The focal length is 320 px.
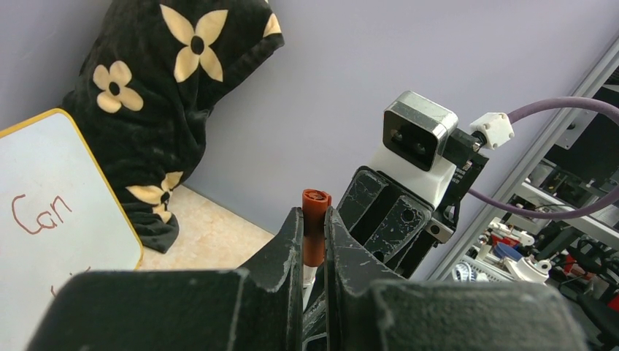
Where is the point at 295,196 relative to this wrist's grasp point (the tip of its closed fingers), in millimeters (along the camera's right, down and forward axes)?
(-51, 37, 713)

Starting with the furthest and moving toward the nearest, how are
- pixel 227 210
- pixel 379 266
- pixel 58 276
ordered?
1. pixel 227 210
2. pixel 58 276
3. pixel 379 266

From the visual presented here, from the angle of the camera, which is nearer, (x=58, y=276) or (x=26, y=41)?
(x=58, y=276)

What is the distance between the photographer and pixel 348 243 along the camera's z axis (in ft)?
0.346

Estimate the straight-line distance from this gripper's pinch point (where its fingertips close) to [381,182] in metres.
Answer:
0.078

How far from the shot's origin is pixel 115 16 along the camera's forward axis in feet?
2.017

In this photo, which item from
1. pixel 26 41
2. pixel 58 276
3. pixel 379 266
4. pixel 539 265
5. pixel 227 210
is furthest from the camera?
pixel 539 265

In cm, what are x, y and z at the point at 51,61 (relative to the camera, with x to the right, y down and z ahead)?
(-57.0, -24.6, 67.5)

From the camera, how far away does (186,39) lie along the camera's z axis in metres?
0.599

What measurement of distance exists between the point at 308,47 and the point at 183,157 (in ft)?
1.233

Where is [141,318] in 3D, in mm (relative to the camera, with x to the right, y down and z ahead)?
(-18, 15, 32)

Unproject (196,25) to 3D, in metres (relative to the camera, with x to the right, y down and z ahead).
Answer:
(-0.225, -0.287, 0.598)

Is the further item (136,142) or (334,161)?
(334,161)

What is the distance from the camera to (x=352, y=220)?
0.695 feet

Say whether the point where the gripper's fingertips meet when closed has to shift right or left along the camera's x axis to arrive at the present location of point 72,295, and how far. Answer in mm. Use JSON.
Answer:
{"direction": "left", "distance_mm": 26}

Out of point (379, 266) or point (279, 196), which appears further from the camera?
point (279, 196)

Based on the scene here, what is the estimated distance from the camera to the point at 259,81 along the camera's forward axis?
30.37 inches

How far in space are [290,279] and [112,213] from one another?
53.2 cm

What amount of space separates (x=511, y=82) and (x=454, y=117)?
2.094 feet

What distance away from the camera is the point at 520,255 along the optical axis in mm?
1405

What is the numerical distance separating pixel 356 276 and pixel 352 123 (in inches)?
28.32

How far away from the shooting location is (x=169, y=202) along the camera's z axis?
0.762m

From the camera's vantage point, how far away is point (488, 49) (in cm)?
68.0

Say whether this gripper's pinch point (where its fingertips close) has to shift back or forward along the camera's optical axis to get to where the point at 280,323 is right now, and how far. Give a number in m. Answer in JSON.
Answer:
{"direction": "back", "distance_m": 0.088}

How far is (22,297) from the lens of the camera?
321 mm

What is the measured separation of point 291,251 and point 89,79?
28.25 inches

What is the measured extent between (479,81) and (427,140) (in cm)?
62.3
